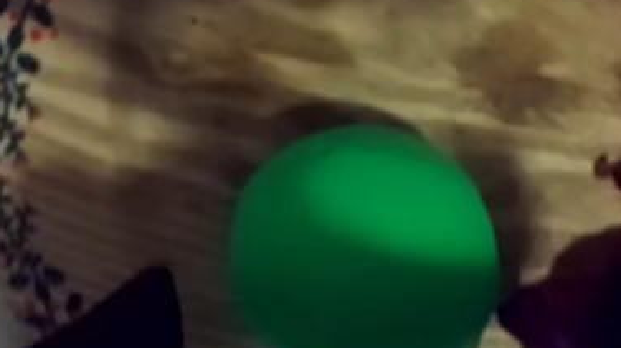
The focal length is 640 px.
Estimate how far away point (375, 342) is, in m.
0.137
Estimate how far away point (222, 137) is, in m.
0.180
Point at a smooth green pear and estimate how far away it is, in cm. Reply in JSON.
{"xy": [364, 256], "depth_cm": 13.3}
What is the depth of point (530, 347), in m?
0.189
